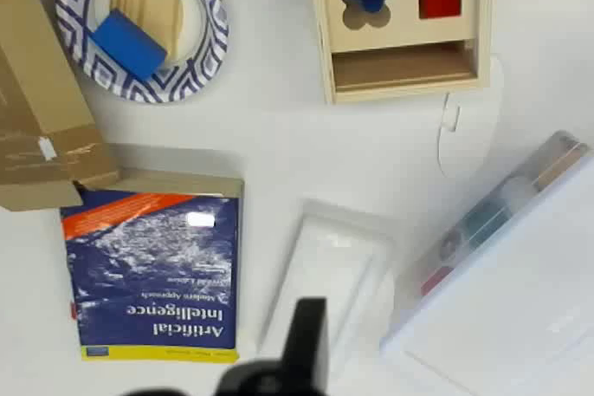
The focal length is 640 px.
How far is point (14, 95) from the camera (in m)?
0.579
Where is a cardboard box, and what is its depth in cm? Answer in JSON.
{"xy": [4, 65], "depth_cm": 56.2}
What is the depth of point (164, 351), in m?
0.774
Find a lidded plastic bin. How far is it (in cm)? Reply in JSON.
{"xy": [545, 282], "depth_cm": 63.4}
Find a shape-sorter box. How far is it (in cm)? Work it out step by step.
Pixel: (424, 35)
Edge pixels: (319, 19), (489, 19)
Span in pixels = 489 - 319 = 170 px
True span ≈ 13.6 cm
Depth = focal length · true span / span in pixels = 640 · 13.6 / 170 = 51.2 cm
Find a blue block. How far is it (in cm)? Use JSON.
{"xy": [130, 43], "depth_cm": 59.6}
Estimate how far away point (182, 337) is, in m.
0.768
